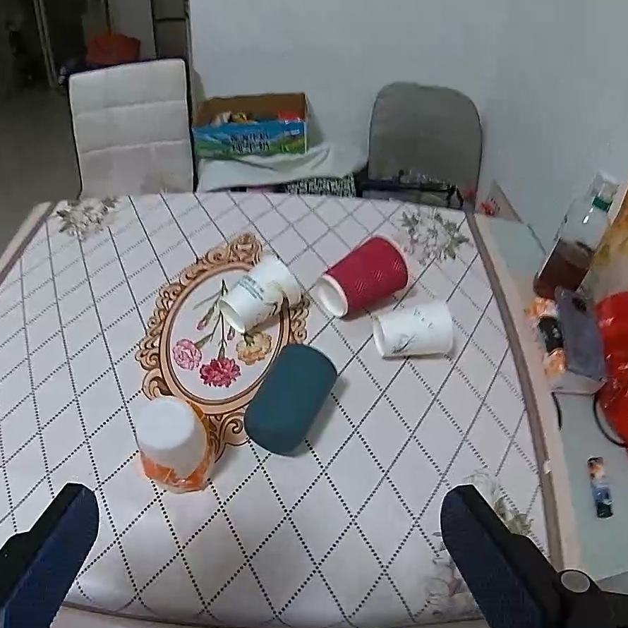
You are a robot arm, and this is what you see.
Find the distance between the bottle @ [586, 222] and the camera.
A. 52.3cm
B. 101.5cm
A. 52.3cm
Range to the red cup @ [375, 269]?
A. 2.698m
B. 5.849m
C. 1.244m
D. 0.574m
D. 0.574m
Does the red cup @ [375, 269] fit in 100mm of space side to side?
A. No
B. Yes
B. Yes
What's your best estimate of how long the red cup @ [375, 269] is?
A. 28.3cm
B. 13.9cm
B. 13.9cm
